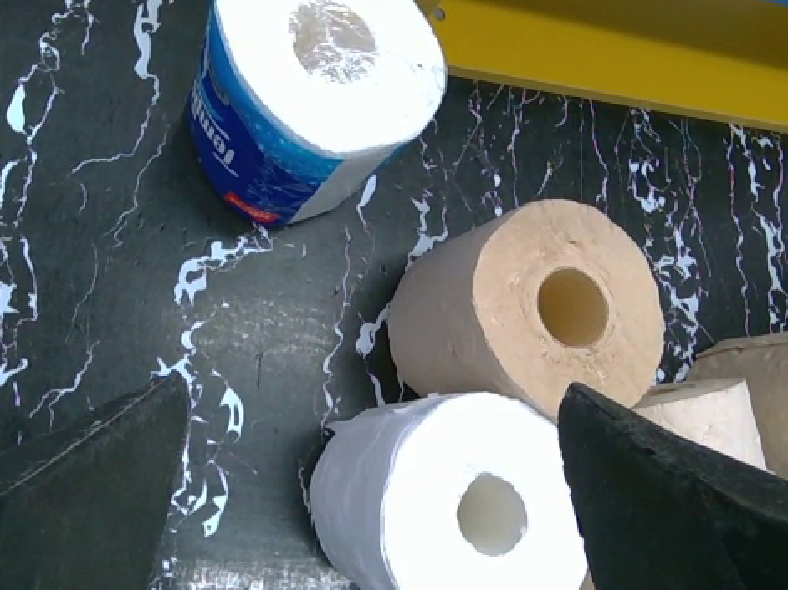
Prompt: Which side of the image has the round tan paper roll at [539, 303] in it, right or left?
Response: right

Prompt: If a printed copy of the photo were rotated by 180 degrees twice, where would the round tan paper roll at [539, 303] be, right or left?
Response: right

